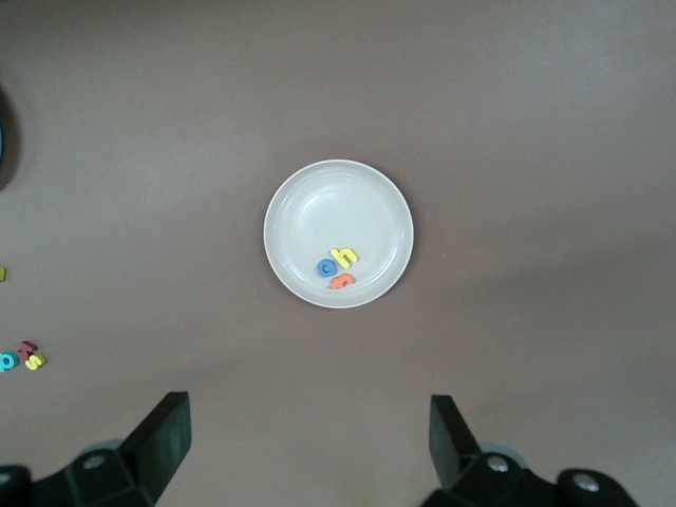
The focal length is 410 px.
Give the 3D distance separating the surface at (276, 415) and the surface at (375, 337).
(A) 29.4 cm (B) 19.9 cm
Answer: (B) 19.9 cm
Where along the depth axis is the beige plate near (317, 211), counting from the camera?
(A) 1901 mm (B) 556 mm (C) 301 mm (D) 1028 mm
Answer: (B) 556 mm
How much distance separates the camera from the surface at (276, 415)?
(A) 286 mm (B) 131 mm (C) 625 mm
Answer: (C) 625 mm
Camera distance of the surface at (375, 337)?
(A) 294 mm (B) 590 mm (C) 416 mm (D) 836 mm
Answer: (B) 590 mm
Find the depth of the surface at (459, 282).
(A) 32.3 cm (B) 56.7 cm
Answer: (B) 56.7 cm
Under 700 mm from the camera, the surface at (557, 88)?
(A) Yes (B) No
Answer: (A) Yes
